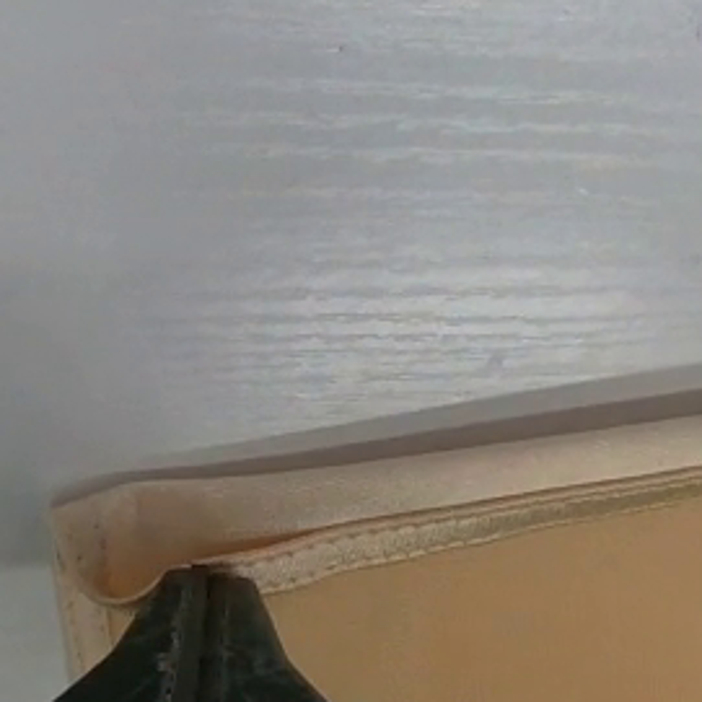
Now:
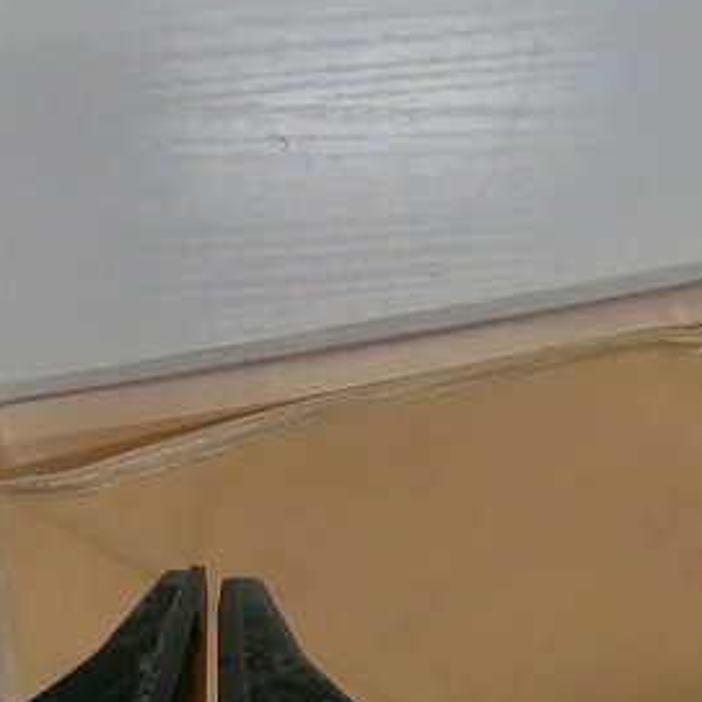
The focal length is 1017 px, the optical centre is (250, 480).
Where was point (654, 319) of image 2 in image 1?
out of view
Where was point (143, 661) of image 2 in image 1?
on the gripper
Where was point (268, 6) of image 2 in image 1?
out of view
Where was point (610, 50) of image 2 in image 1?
out of view
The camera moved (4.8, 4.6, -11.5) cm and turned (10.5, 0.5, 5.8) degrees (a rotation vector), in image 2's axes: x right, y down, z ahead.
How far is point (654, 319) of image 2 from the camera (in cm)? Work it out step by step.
Same point in image 1: out of view, so can't triangulate
Depth ≈ 30.7 cm
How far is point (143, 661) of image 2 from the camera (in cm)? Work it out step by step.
Same point in image 1: it moves with the camera, so can't triangulate
Depth ≈ 10.5 cm
